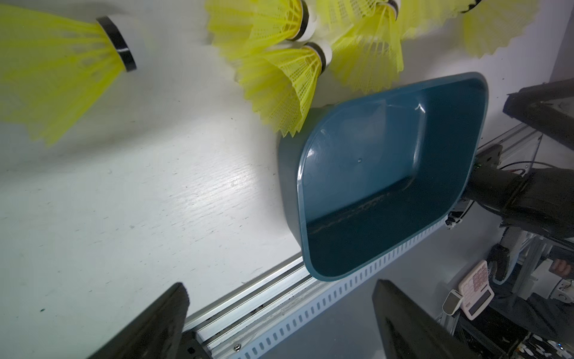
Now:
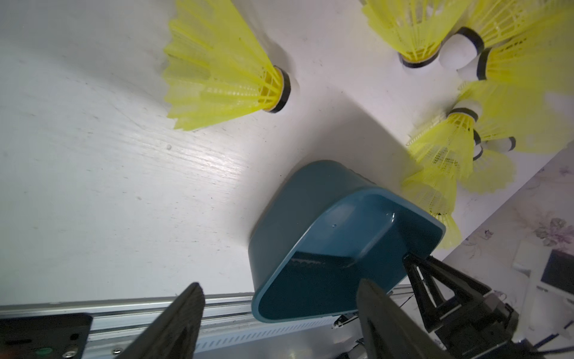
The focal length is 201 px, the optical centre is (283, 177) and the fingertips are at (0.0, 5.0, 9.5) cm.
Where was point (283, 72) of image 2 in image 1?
[101, 20]
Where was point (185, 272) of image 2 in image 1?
[231, 260]
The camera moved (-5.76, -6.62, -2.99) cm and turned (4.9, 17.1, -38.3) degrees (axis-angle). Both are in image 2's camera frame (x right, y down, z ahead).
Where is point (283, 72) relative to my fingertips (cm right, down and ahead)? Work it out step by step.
In image 1: (101, 20)
Lens distortion: small
With the camera's turn undone = (101, 20) rotated by (-4.9, -17.1, 38.3) degrees = (166, -99)
Parallax in y = -99 - 72 = -171 px
Pixels from centre = -99 - 177 = -276 px
Depth = (focal length * move down - pixels from centre * move ahead) / parallax = (201 * (-6.62) - (-276) * (-2.99)) / (-171) = (-1330.62 - 825.24) / (-171) = -2155.86 / (-171) = 12.6 cm
Right of the camera: about 0.0 cm
Down from the camera: about -6.1 cm
From the fingertips = (right, down, depth) - fingertips = (0.0, -6.1, 12.6) - (0.0, 5.0, 9.5) = (0.0, -11.1, 3.1) cm
If I closed now, would that point be between the fingertips? no
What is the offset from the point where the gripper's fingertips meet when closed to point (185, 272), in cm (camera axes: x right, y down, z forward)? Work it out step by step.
In image 1: (231, 260)
Lens distortion: small
With the camera's turn undone = (231, 260) rotated by (-4.9, -17.1, 38.3) degrees = (102, 213)
Parallax in x = 102 - 185 = -83 px
Pixels from centre = 102 - 283 = -181 px
Depth = (focal length * move right - pixels from centre * move ahead) / parallax = (201 * (-5.76) - (-181) * (-2.99)) / (-83) = (-1157.76 - 541.19) / (-83) = -1698.95 / (-83) = 20.5 cm
Right of the camera: about -10.0 cm
Down from the camera: about 9.1 cm
From the fingertips = (right, down, depth) - fingertips = (-10.0, 9.1, 20.5) - (0.0, 5.0, 9.5) = (-10.0, 4.1, 11.0) cm
If I closed now, would that point be between the fingertips? no
